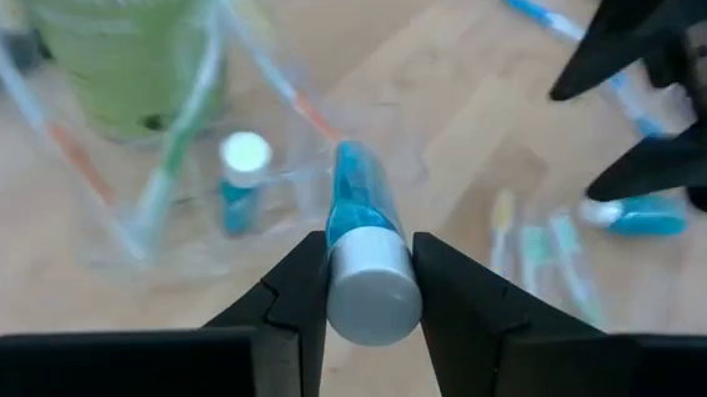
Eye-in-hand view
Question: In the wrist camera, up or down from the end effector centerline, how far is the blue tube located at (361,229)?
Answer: Up 0.9 cm.

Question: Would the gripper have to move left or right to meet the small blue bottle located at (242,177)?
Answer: Left.

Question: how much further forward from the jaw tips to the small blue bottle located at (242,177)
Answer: 8.5 cm.

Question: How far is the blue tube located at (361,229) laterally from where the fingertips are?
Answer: Left 0.3 cm.

